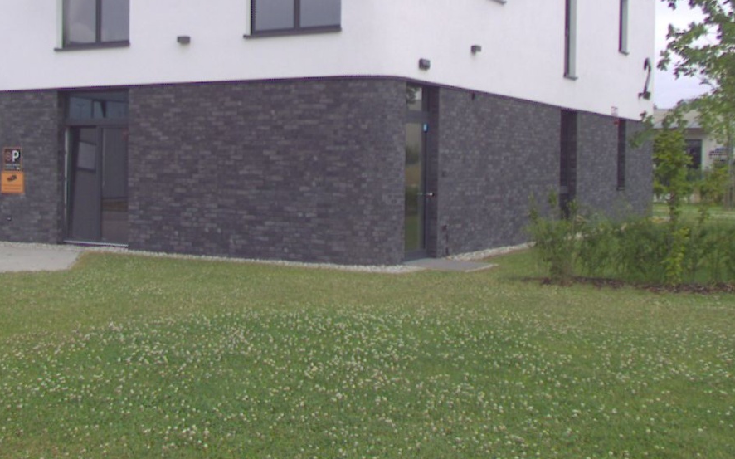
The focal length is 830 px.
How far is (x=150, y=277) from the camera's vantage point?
1128cm

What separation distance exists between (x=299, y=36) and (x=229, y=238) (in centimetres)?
343

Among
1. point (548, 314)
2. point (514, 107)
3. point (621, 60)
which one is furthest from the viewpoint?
point (621, 60)

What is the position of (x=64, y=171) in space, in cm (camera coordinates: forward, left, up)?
(1513, 573, 105)

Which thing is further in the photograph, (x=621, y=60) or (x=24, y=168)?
(x=621, y=60)

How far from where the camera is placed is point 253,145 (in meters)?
13.4

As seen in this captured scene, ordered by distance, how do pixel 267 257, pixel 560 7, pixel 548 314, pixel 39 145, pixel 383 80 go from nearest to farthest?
pixel 548 314, pixel 383 80, pixel 267 257, pixel 39 145, pixel 560 7

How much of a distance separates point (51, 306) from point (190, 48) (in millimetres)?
6344

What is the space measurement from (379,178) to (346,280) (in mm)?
2160

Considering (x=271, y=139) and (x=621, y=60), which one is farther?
(x=621, y=60)

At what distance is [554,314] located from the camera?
27.5 feet

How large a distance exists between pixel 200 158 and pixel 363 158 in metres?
2.97

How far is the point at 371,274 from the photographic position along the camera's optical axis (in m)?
12.0

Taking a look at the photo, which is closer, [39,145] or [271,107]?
[271,107]

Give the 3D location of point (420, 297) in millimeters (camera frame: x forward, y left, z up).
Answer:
(9541, -571, -742)

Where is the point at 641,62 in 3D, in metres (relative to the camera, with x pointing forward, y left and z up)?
(24.93, -7.92, 4.75)

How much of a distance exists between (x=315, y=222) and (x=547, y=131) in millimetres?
7385

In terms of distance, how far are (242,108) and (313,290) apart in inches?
177

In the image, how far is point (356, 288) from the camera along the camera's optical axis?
34.4ft

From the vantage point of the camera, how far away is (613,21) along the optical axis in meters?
22.4

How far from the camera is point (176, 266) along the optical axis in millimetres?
12510

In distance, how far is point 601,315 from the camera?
839 cm

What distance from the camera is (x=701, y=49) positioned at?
1064cm
